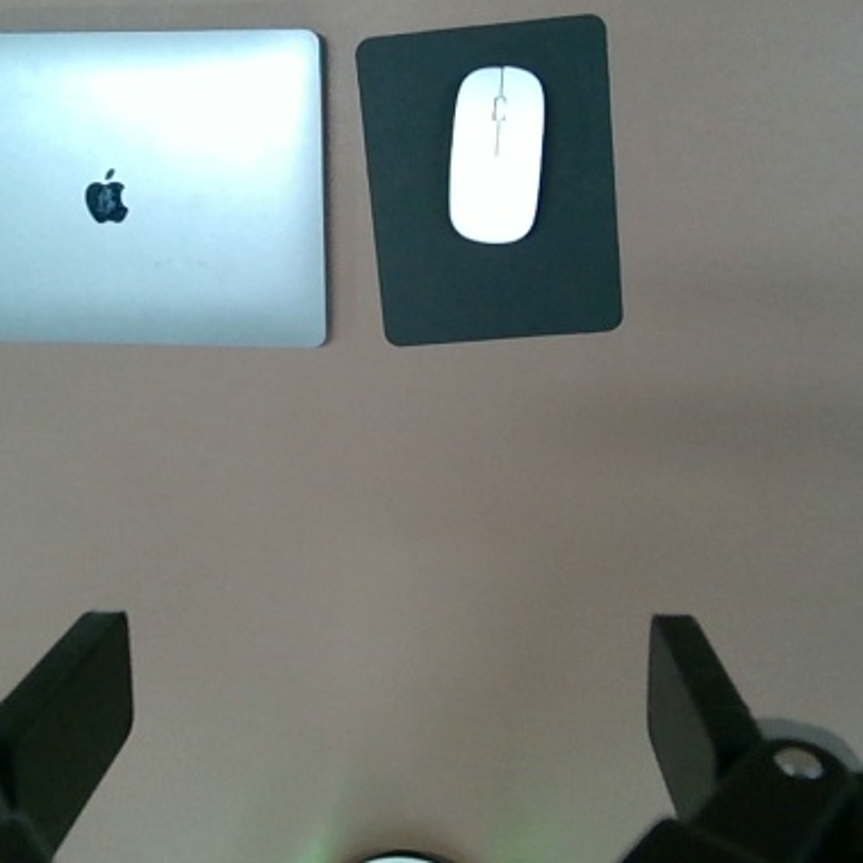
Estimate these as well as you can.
If you measured the mouse at pixel (495, 169) with a tape, what would you get along its longest side?
Answer: 11.5 centimeters
How far is the mouse at pixel (495, 169) from where the picture was taken?
Answer: 57.9 centimeters
What is the distance between the camera and the silver laptop?
Answer: 60.3 centimeters
Grasp planning: width of the mouse at pixel (495, 169)?
Answer: 5.8 centimeters
